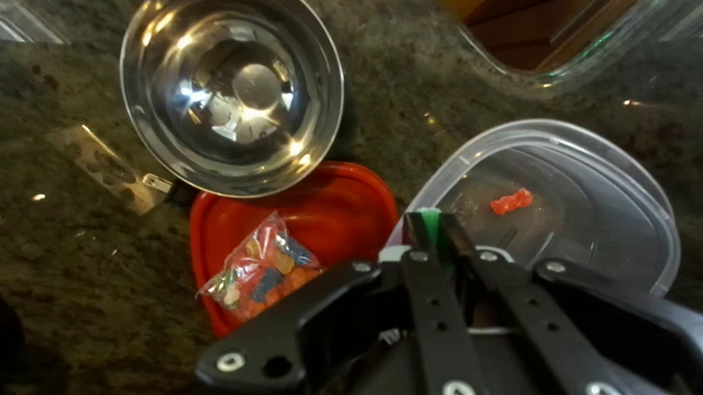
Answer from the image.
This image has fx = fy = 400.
So which is further, the silver bowl at (256, 88) or point (640, 159)? point (640, 159)
Depth of point (686, 75) from the viewer? 282 millimetres
depth from camera for the red candy at (511, 202) 299 millimetres
Who is nearer to the camera, point (605, 179) or point (22, 312)? point (605, 179)
Would you say point (417, 85) is behind point (83, 373), depth-wise, from the camera's view? nope
Need depth of point (351, 173) from the camera. 287 millimetres
